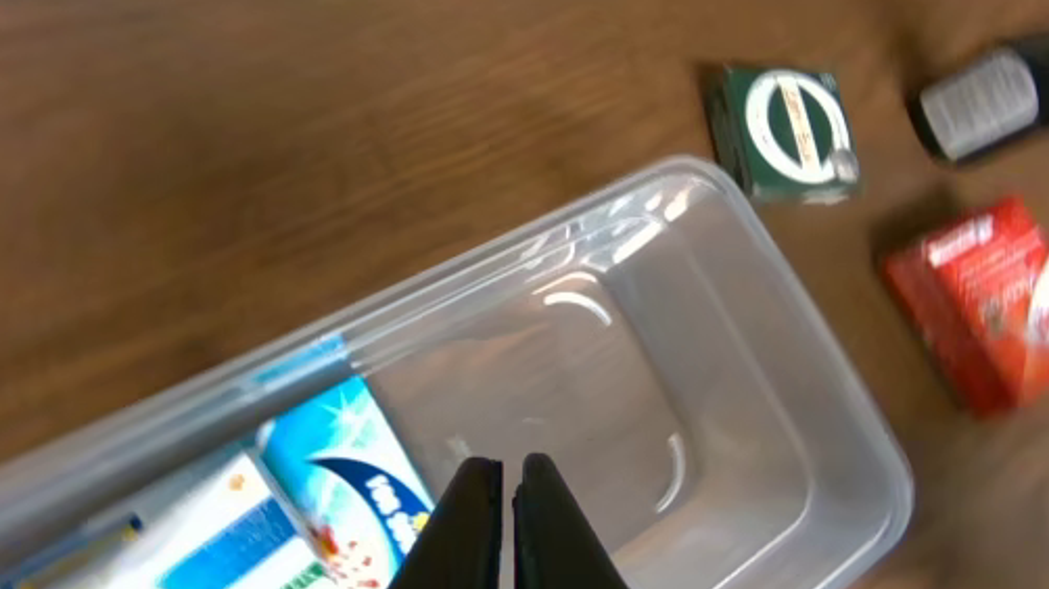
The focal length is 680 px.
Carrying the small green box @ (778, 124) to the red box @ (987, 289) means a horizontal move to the right in the frame.
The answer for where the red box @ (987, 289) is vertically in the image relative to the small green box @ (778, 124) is down.
